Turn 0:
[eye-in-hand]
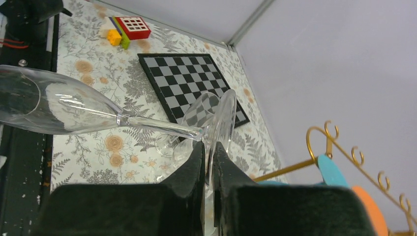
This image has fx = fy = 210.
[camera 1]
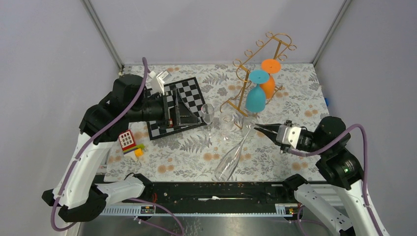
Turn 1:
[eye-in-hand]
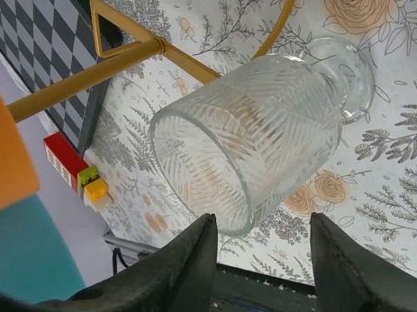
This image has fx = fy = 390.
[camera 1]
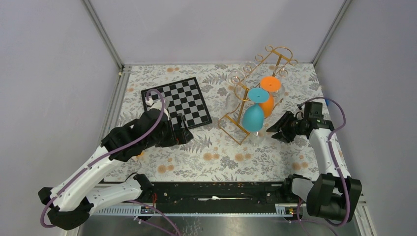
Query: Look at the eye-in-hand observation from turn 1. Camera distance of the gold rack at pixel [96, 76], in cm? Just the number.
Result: 24.1
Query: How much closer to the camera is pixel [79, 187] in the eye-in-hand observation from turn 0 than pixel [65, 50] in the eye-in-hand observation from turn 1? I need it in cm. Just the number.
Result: 43.2
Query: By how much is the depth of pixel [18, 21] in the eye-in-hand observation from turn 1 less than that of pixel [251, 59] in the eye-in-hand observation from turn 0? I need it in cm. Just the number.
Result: 45.2
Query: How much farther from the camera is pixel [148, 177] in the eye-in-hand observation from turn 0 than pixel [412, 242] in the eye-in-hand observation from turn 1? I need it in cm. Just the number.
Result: 24.3
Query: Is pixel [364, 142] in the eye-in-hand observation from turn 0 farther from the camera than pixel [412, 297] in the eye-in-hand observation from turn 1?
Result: Yes.
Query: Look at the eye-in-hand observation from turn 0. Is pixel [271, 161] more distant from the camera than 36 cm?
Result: Yes.
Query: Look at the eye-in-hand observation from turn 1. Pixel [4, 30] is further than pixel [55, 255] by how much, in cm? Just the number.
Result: 45.0
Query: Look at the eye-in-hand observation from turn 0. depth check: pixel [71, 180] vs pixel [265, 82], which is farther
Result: pixel [265, 82]
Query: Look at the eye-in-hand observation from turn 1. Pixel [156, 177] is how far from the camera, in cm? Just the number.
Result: 52.5
